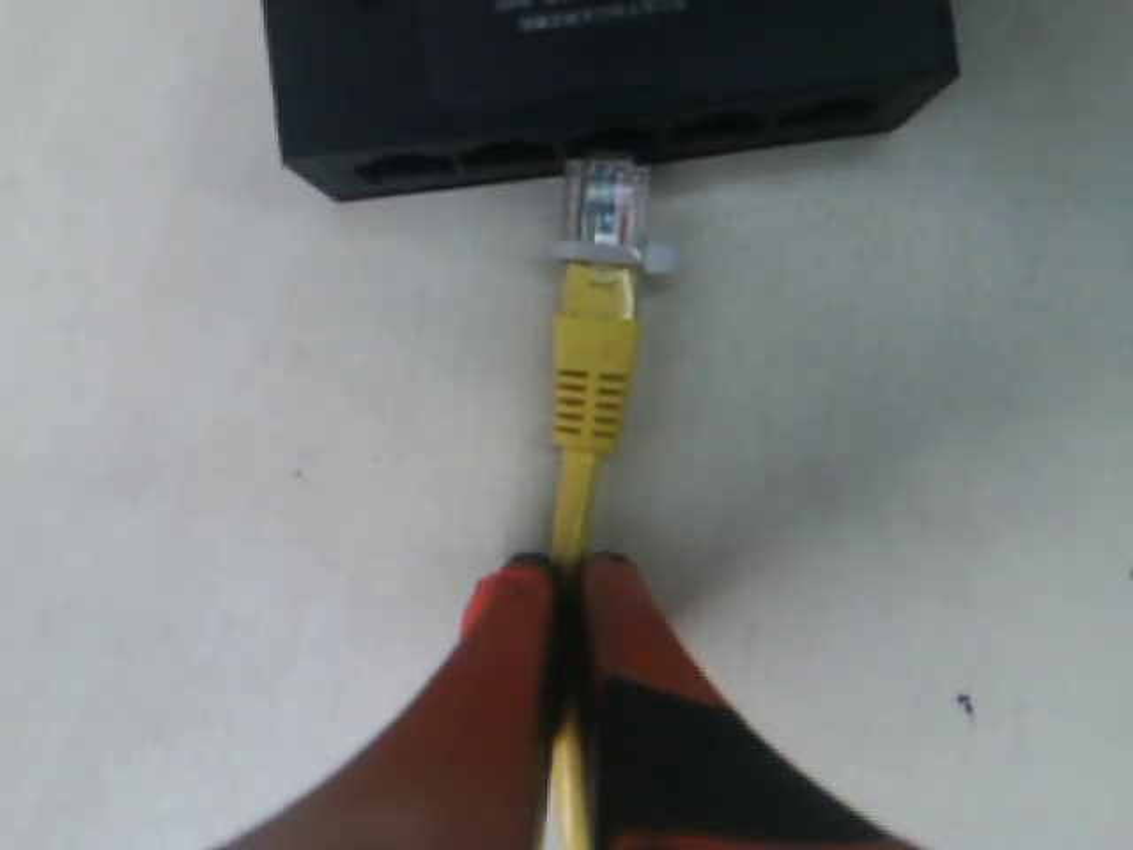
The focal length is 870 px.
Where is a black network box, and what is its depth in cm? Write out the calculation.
Position in the image: (402, 96)
Edge pixels: (275, 100), (926, 100)
Apparent size = 926 − 275 = 651 px
Real size ≈ 7.8 cm
Depth = focal length × real size / apparent size = 870 × 7.8 / 651 = 10.4 cm
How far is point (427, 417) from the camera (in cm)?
12.3
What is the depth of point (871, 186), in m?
0.121
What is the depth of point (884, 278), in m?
0.121
